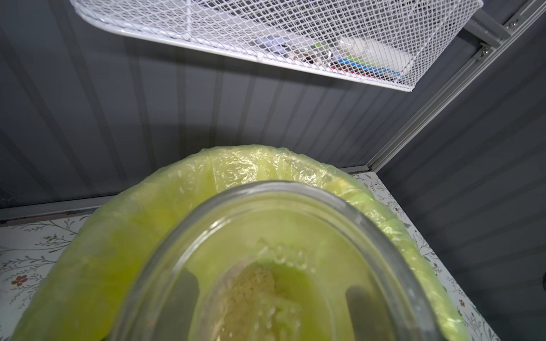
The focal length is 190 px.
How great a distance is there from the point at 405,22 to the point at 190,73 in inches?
12.15

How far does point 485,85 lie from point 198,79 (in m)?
0.711

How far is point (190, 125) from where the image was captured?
35.4cm

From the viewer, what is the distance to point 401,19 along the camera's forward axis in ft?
0.837

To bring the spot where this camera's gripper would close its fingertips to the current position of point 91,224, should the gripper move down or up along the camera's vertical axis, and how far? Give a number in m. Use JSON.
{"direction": "up", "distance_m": 0.020}

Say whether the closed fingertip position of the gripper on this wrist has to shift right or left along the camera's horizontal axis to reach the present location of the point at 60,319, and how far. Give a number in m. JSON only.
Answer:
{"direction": "left", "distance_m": 0.100}

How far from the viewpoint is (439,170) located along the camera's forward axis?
602mm

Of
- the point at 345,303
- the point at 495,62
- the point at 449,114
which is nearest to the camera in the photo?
the point at 345,303

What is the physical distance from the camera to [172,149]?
38.2 centimetres

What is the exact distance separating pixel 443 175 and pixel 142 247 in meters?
0.774

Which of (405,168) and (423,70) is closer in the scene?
(423,70)

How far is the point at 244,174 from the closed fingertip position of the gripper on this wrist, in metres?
0.107

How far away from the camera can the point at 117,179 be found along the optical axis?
0.391 metres

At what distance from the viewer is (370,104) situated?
500mm

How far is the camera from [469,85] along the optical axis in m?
0.530

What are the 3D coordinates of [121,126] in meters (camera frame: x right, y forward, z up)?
(-0.248, 0.311, 0.066)

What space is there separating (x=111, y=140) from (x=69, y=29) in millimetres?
156

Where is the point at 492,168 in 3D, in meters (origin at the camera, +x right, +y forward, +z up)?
(0.576, 0.499, 0.004)

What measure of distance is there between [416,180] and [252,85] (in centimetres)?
65.0

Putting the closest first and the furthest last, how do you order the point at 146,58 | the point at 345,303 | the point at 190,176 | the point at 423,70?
the point at 345,303 < the point at 190,176 < the point at 146,58 < the point at 423,70

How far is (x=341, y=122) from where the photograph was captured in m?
0.513

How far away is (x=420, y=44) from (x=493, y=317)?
2.335ft

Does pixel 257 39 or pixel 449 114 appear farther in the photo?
pixel 449 114

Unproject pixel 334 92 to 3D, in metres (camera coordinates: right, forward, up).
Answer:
(0.137, 0.421, 0.161)

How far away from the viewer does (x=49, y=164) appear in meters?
0.315

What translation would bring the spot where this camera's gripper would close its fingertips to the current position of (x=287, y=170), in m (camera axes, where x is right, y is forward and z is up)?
(0.015, 0.108, 0.050)

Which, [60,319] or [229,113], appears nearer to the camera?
[60,319]
